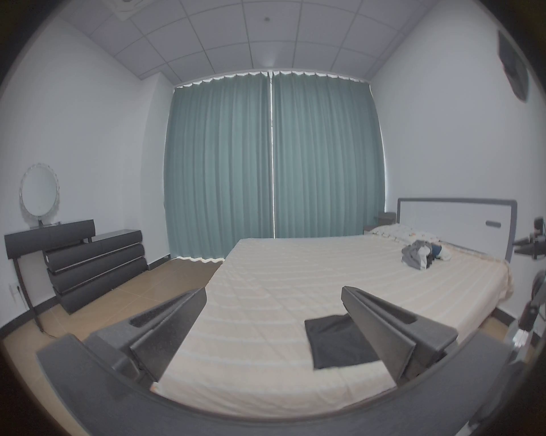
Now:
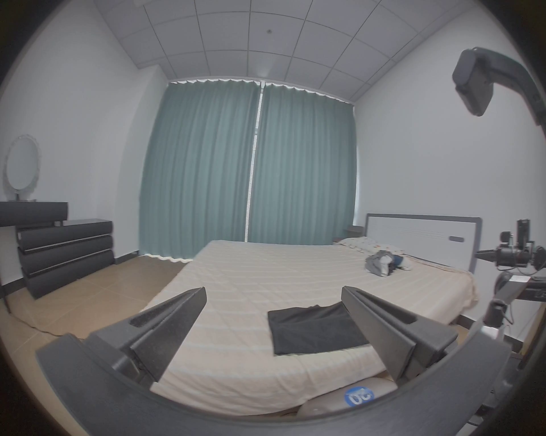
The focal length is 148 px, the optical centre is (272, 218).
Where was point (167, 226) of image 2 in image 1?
[195, 229]
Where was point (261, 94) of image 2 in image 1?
[270, 84]
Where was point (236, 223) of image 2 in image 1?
[262, 219]
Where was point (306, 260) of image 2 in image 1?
[340, 255]
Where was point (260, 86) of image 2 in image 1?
[268, 76]
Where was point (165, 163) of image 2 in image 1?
[185, 168]
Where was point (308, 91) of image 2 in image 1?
[319, 75]
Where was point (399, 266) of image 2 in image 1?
[438, 256]
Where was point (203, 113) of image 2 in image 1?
[215, 112]
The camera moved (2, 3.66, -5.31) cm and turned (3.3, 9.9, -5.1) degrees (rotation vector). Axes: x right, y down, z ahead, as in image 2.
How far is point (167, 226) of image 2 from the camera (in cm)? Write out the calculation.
In image 1: (195, 229)
Lens distortion: too large to triangulate
Depth by eye ≈ 178.4 cm
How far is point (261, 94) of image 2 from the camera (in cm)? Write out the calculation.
In image 1: (270, 84)
Lens distortion: too large to triangulate
Depth by eye ≈ 187.6 cm
